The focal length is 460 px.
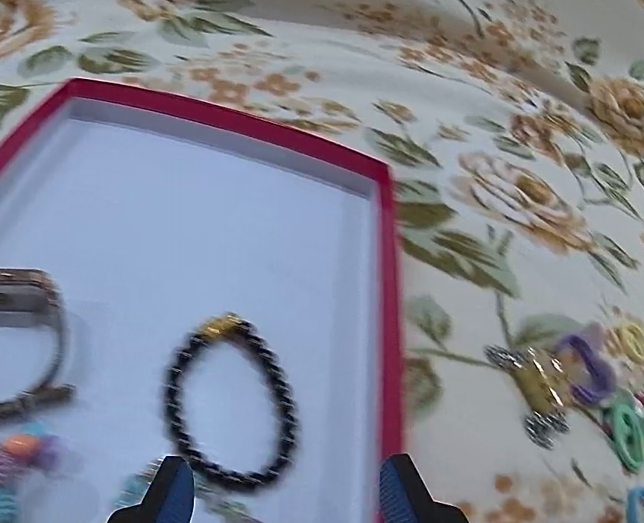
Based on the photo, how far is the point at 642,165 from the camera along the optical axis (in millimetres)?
657

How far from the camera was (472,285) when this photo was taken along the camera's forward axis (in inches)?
12.26

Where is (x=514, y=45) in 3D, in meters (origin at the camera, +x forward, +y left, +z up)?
(0.567, -0.272, 0.315)

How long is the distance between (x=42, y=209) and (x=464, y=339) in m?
0.26

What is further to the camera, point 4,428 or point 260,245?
point 260,245

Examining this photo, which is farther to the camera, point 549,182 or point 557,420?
point 549,182

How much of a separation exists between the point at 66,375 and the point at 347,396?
13.1 cm

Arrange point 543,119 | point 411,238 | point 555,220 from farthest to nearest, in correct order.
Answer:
point 543,119, point 555,220, point 411,238

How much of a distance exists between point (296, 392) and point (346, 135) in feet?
0.79

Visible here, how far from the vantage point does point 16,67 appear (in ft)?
1.10

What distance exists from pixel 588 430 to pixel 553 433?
0.04 meters

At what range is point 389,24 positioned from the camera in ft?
1.75

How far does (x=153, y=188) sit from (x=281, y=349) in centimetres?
12.7

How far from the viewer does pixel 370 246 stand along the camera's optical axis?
0.953 feet

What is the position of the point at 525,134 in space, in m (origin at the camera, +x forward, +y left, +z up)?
(0.526, -0.252, 0.166)

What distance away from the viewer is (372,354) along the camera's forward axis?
0.767 feet

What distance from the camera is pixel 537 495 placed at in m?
0.21

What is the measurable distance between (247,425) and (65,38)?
1.335ft

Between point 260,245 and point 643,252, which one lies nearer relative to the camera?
point 260,245

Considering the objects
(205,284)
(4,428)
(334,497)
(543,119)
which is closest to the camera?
(4,428)

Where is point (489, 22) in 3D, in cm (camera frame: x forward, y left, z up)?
(54.6, -22.9, 33.5)

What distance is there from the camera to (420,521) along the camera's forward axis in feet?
0.27

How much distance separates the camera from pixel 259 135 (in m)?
0.30
